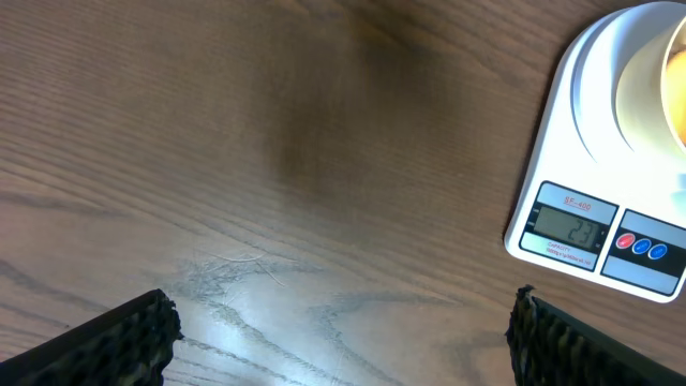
Query: Tell me the horizontal and vertical moves to align the end effector with the scale at <584, 118>. (Unit: cm)
Result: right by 17.3 centimetres, then up by 1.1 centimetres
Query: Approach-axis distance from fingertips to the scale at <584, 118>, please. (Unit: cm)
Result: 17.8 centimetres
